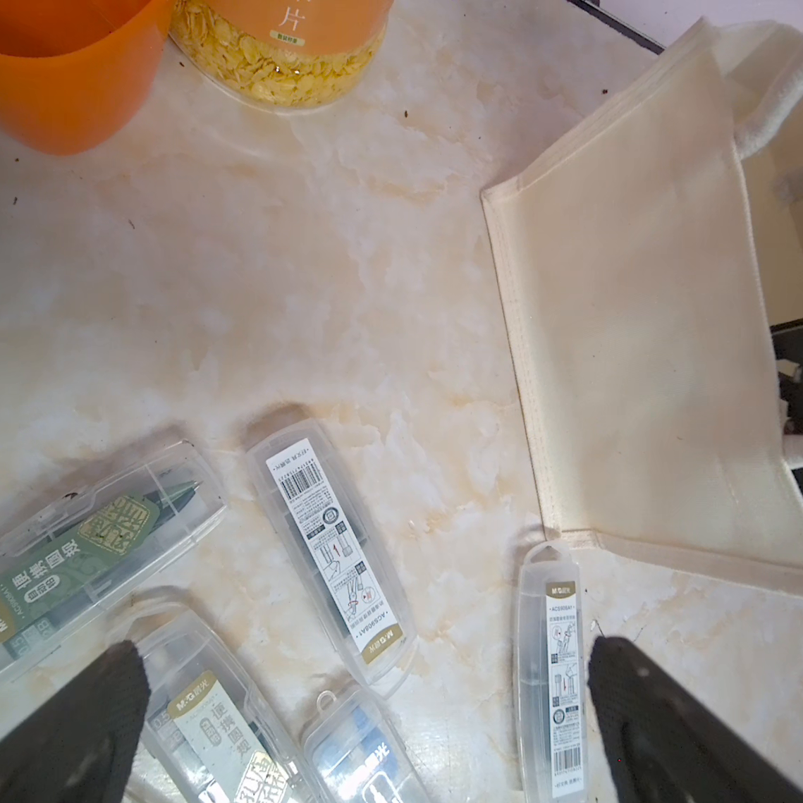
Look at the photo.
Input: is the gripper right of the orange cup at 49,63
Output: Yes
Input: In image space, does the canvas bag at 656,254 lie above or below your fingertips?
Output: The canvas bag at 656,254 appears above the fingertips in the picture.
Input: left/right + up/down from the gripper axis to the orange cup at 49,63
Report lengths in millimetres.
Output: It's 115 millimetres to the left and 115 millimetres up.
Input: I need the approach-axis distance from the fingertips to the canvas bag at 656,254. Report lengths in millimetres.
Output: 173 millimetres forward.
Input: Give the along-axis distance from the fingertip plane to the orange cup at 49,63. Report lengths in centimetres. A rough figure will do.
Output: 15 centimetres forward.
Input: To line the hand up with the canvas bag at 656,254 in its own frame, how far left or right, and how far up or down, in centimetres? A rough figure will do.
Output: In gripper coordinates, pointing the fingers straight at the canvas bag at 656,254 calls for a shift of 14 centimetres to the right and 5 centimetres up.
